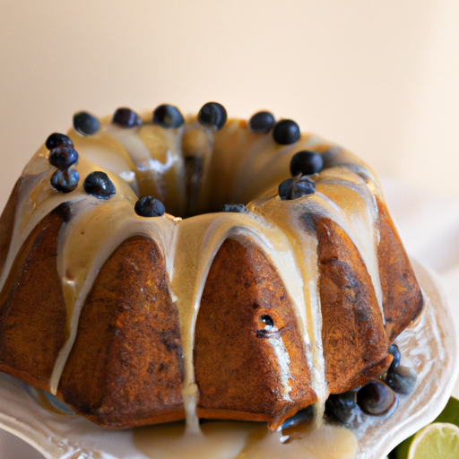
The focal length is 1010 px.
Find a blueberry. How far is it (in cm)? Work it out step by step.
Location: (376, 398)
Opposite edges: (357, 399), (396, 397)
Size in pixels = sqrt((396 - 357)^2 + (399 - 397)^2) = 39 px
Real size ≈ 1.6 cm
Distance = focal length * real size / size in pixels = 1010 * 1.6 / 39 = 41.4 cm
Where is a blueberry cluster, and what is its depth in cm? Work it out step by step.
Location: (374, 393)
Opposite edges: (331, 416), (413, 371)
Size in pixels = sqrt((413 - 331)^2 + (416 - 371)^2) = 94 px
Real size ≈ 3.8 cm
Distance = focal length * real size / size in pixels = 1010 * 3.8 / 94 = 40.8 cm
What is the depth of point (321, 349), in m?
0.406
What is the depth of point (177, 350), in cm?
39.6
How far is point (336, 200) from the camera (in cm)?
42.3
